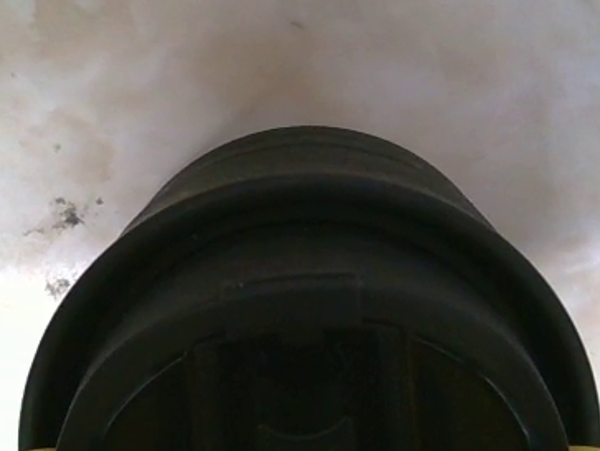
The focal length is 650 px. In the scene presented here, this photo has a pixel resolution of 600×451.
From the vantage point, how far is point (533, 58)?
13.3cm

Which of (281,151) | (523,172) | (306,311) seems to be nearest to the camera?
(306,311)

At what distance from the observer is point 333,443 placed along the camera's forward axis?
0.08 metres

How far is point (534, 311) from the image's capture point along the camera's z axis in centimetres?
9.6

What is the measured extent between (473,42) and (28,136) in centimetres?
9.4

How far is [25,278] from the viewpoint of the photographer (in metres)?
0.14

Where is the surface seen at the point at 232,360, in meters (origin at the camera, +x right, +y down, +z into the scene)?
(-0.008, 0.016, 0.079)

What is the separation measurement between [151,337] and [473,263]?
1.87 inches

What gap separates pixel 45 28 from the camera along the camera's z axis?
13.0 cm

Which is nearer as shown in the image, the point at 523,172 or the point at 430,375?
the point at 430,375

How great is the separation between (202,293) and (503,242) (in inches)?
1.74

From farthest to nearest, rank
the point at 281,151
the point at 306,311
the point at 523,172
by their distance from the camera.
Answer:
the point at 523,172 → the point at 281,151 → the point at 306,311

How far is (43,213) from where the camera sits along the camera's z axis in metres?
0.14

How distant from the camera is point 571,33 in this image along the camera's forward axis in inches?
5.19

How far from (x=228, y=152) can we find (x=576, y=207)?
77mm

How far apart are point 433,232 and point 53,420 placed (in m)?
0.06

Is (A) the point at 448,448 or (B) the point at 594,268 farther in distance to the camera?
(B) the point at 594,268

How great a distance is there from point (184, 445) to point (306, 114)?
76 millimetres

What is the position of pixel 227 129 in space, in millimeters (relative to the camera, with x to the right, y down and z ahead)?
(-15, -20, 136)

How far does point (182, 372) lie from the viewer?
79 millimetres

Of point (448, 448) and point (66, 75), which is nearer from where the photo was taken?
point (448, 448)

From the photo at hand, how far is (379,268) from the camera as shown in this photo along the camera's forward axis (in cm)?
8.1

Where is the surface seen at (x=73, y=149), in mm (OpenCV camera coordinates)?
(-47, -16, 137)
